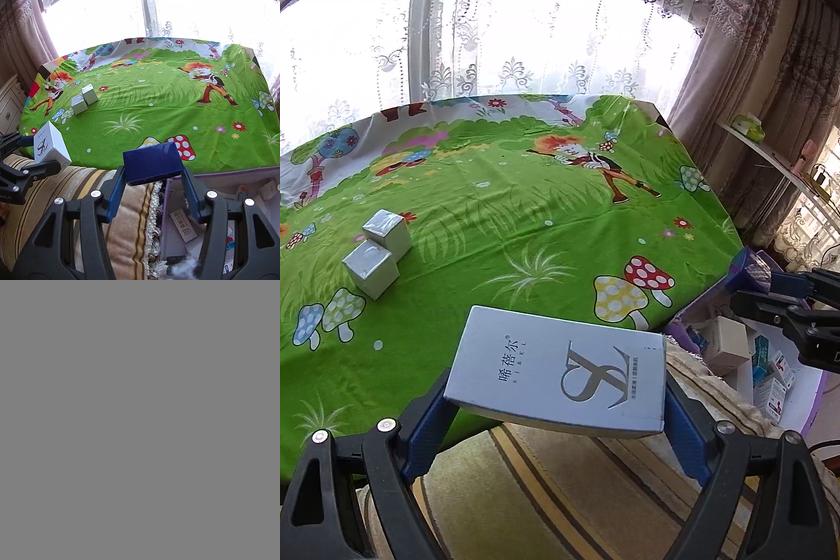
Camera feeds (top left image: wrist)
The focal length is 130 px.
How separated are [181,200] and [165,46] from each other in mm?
613

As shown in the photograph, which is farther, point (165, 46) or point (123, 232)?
point (165, 46)

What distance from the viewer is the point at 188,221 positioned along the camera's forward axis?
0.233m

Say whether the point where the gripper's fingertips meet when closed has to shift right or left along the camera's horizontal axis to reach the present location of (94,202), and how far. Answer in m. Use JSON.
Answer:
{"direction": "left", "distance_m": 0.043}

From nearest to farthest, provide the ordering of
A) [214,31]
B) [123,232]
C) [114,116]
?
[123,232], [114,116], [214,31]

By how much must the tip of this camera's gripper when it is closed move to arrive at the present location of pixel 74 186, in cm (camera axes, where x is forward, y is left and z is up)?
(3.6, 11.1, -3.7)

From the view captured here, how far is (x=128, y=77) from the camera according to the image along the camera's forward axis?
1.359 feet

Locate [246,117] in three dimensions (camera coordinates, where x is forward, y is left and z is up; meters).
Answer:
(0.239, -0.252, 0.052)

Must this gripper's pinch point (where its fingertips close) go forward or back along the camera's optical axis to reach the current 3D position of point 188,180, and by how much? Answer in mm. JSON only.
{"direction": "back", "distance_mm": 41}

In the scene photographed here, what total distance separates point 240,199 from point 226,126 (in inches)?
7.03

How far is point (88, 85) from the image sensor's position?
0.348 meters

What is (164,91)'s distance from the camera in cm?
33.2

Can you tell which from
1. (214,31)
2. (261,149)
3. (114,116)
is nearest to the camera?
(261,149)

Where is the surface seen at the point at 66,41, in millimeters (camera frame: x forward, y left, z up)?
(577, 500, 612)

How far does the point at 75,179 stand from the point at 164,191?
0.459 ft

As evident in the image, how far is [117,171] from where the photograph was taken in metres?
0.104

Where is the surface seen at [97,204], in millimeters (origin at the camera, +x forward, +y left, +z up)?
(71, 26, -39)

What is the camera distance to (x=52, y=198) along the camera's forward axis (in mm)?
144

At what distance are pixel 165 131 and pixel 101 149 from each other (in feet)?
0.450

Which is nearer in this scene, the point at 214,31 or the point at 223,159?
the point at 223,159

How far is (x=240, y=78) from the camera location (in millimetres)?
289

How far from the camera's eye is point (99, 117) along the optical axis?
1.068ft

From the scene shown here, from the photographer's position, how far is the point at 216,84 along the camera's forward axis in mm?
324

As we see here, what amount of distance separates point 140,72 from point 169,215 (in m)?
0.439

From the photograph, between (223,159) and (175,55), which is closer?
(223,159)

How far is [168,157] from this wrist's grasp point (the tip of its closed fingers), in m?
0.030

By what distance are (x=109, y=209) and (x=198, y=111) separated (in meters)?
0.278
